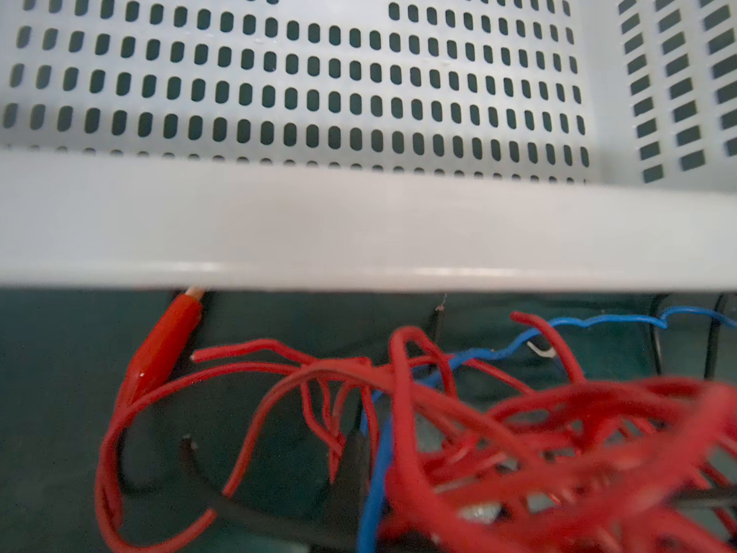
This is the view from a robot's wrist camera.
Operator: The red alligator clip near x=163, y=347 is how far from the camera in cm?
Robot: 12.3
Operator: Check whether the distance from the camera to the spot at pixel x=291, y=308 is below 8 centimeters. (yes/no)
Robot: no
Operator: How far does the camera sit from the spot at pixel x=227, y=427 in cm?
Robot: 12.8
